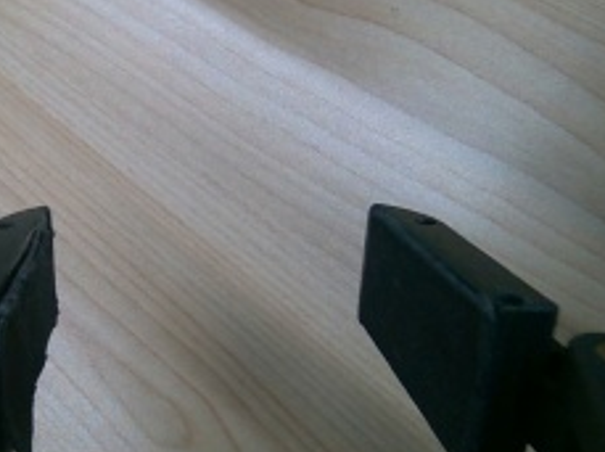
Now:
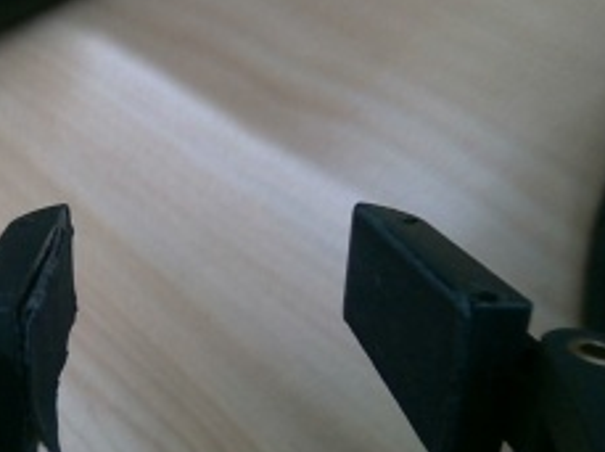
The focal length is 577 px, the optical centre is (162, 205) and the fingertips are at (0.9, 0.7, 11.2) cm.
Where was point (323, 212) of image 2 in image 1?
[356, 134]
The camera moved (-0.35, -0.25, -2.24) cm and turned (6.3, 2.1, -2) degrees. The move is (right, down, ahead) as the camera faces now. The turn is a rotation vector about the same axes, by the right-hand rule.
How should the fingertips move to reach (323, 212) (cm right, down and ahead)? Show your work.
In image 1: (356, 134)
Lens distortion: small
Corrected for the turn = (356, 134) rotated by (-6.3, -2.1, 2) degrees = (333, 205)
Disparity in x = 333 − 323 = 10 px
Pixels from centre = 333 − 162 = 171 px
Depth = (focal length × move right − pixels from centre × move ahead) / disparity = (577 × (-0.35) − 171 × (-2.24)) / 10 = (-201.95 − (-383.04)) / 10 = 181.09 / 10 = 18.1 cm
Right of the camera = (x − centre x) × depth / focal length = (323 − 162) × 18.1 / 577 = 5.1 cm
Down from the camera = (y − centre y) × depth / focal length = (212 − 205) × 18.1 / 577 = 0.2 cm
Offset = (right, down, depth) − fingertips = (5.1, 0.2, 18.1) − (0.9, 0.7, 11.2) = (4.2, -0.5, 6.9) cm
Between the fingers? no
